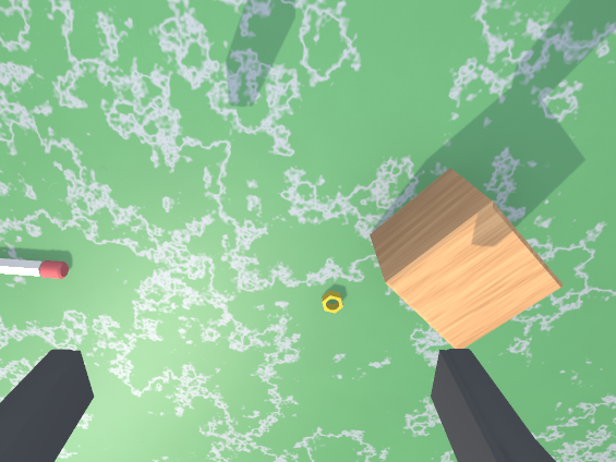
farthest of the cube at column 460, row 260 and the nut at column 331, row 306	the nut
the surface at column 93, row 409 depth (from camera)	23.2 centimeters
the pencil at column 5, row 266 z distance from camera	18.1 centimeters
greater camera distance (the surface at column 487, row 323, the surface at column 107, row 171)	the surface at column 107, row 171
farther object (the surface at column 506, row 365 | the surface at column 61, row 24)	the surface at column 506, row 365
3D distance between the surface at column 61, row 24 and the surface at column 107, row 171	5.8 centimeters
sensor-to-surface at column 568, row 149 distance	16.4 centimeters
